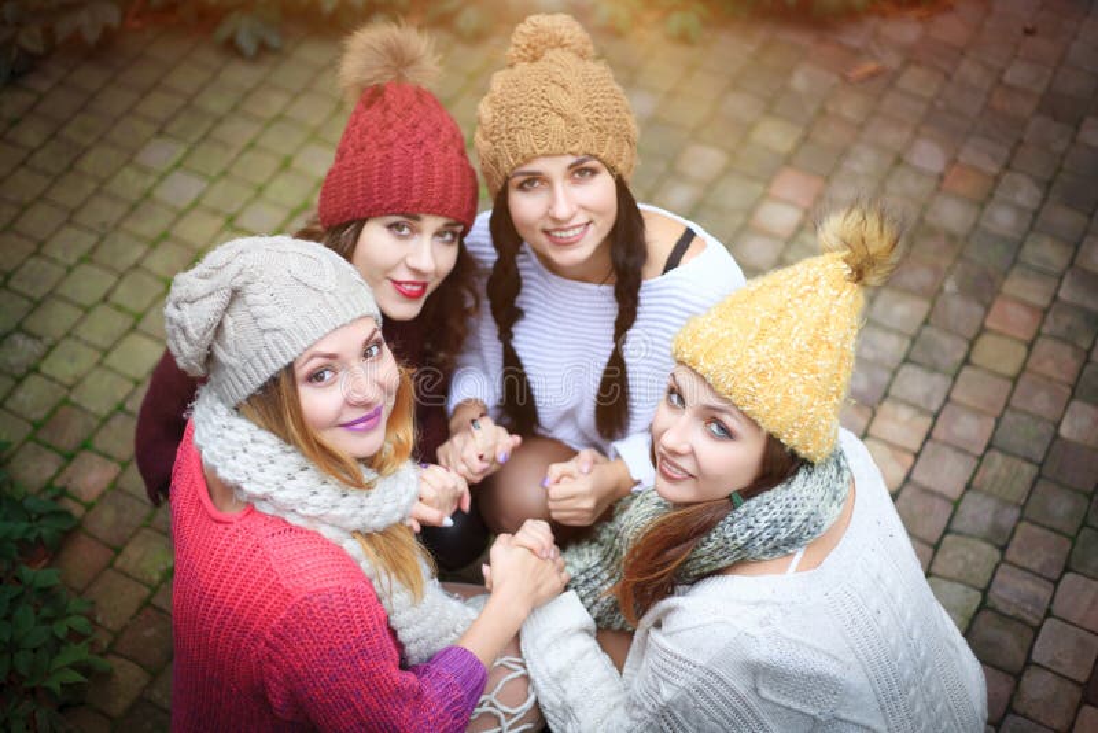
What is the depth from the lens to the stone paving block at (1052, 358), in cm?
435.5
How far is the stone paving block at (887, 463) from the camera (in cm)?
411.3
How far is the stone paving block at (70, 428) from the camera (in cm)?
430.1
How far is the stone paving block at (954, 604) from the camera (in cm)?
374.0
